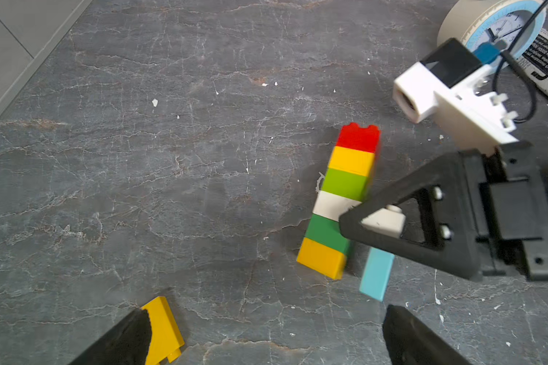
approx. length of the lego brick near (317,256)	4 cm
the lego brick near (317,256) depth (from camera)	19 cm
estimated depth of the green brick near (322,230)	20 cm
